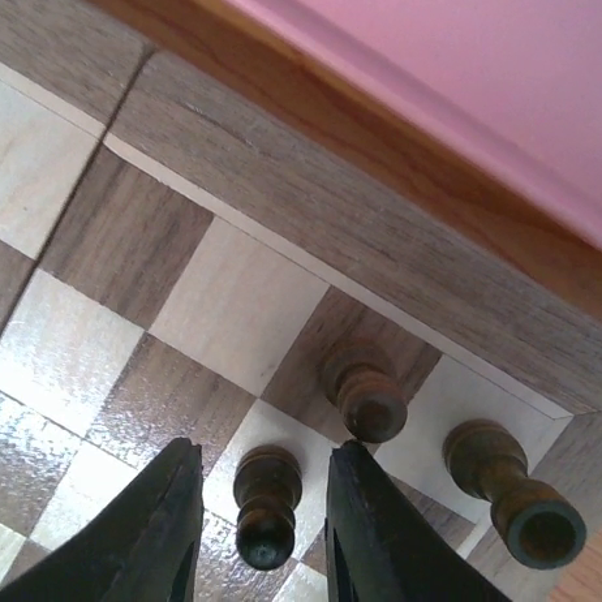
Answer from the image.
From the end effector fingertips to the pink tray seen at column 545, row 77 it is 4 in.
